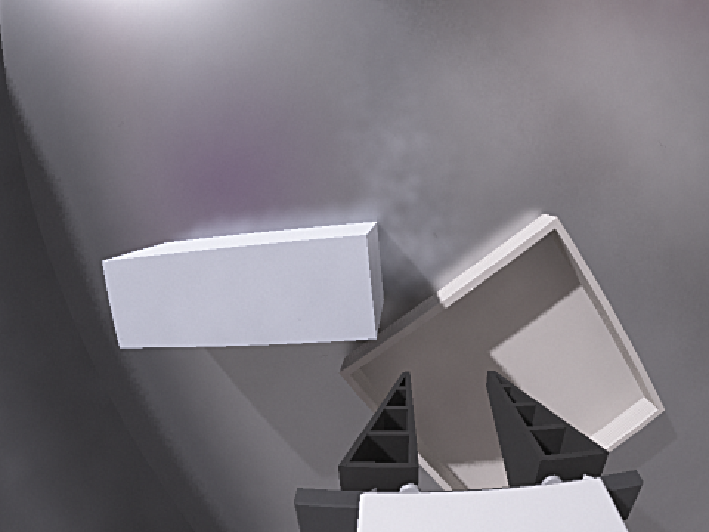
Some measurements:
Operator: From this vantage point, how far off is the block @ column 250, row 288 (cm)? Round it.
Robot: roughly 16 cm
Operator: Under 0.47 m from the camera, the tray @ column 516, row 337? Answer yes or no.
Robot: yes
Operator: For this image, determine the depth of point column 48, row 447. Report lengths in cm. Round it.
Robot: roughly 24 cm
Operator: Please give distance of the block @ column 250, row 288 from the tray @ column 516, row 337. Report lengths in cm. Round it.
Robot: roughly 13 cm
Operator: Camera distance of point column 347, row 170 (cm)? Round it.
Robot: roughly 21 cm
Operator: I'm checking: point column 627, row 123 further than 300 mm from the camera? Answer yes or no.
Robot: no
